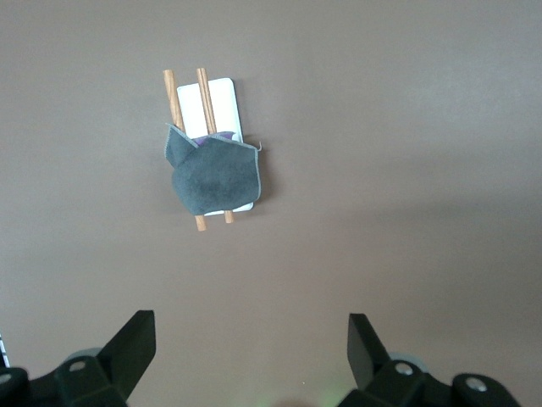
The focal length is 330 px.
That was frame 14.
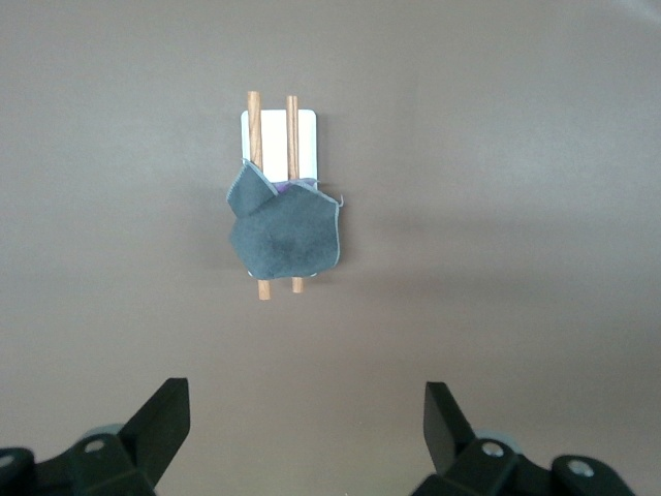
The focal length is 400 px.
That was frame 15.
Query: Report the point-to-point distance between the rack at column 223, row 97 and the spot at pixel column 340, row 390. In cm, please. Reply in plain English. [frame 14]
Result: The distance is about 63.7 centimetres.
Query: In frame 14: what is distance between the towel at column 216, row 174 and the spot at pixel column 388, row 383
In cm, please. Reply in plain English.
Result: 43.6 centimetres
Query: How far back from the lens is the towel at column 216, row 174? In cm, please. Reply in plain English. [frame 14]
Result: Around 50.4 centimetres.
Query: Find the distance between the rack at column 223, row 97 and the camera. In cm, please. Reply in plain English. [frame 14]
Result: About 58.6 centimetres from the camera.
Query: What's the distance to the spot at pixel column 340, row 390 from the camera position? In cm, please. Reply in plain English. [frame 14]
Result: Maybe 68.9 centimetres.
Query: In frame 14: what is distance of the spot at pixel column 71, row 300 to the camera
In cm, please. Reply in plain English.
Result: 70.9 centimetres or so.
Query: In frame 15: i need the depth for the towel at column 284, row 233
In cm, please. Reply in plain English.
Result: Estimated at 47.9 centimetres.
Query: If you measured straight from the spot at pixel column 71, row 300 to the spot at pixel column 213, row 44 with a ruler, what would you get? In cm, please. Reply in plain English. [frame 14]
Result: Somewhere around 60.8 centimetres.
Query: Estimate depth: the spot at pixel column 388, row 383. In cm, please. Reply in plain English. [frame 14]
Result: That's 9.9 centimetres.
